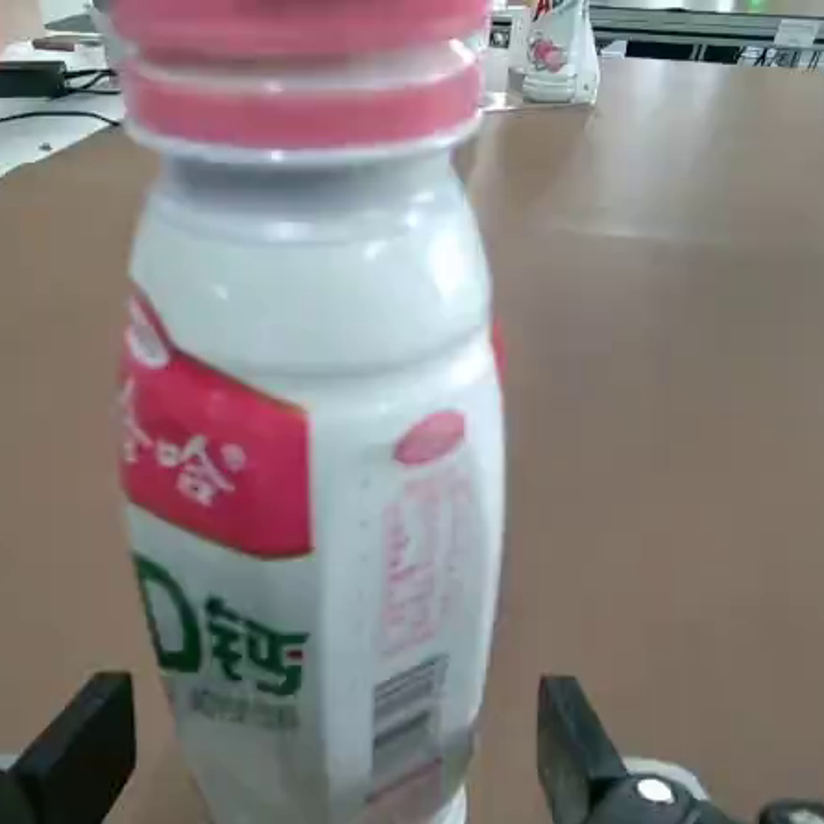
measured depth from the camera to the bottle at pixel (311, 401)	0.080 metres.
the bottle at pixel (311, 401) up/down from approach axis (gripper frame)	Up by 0.066 metres.
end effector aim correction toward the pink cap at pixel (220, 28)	Left by 0.005 metres, up by 0.100 metres.
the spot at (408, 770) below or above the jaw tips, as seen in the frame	Below.
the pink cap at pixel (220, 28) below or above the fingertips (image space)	Above.
